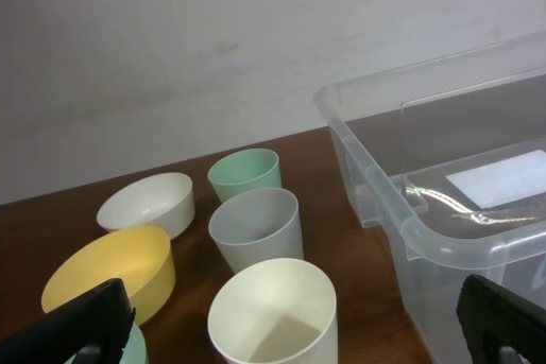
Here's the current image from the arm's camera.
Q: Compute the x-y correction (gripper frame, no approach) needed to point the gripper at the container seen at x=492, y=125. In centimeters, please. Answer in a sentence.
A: Shift 23.6 cm right and 5.9 cm down.
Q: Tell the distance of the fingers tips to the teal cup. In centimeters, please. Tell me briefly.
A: 31.2 cm, roughly.
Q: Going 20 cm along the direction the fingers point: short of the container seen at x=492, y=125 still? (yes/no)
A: Yes.
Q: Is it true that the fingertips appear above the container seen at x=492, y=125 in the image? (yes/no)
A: No.
